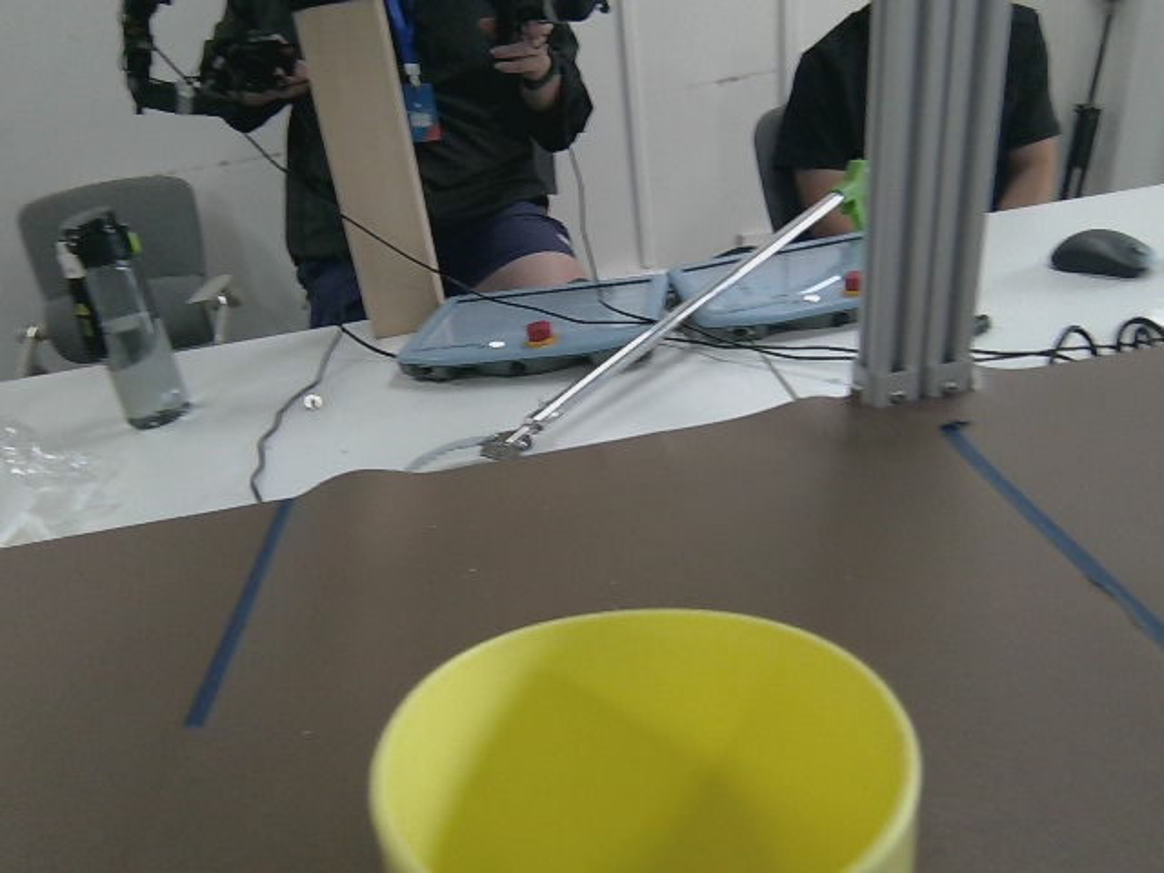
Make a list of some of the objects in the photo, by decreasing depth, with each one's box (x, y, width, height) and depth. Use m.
- wooden board: [295, 0, 149, 336]; 1.012 m
- blue plastic case: [396, 275, 271, 105]; 0.956 m
- blue plastic case: [669, 233, 195, 105]; 0.942 m
- clear water bottle: [58, 207, 131, 222]; 0.924 m
- black computer mouse: [1051, 229, 102, 49]; 0.916 m
- clear plastic bag: [0, 416, 100, 130]; 0.805 m
- aluminum extrusion post: [855, 0, 156, 406]; 0.429 m
- blue tape strip: [942, 422, 222, 225]; 0.398 m
- blue tape strip: [184, 500, 109, 228]; 0.377 m
- yellow cup: [371, 609, 549, 264]; 0.151 m

